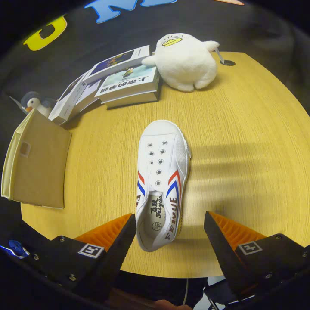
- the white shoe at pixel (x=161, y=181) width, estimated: 70 mm
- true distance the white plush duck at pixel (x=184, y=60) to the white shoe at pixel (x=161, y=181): 284 mm
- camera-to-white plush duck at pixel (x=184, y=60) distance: 228 mm
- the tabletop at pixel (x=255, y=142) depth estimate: 236 mm
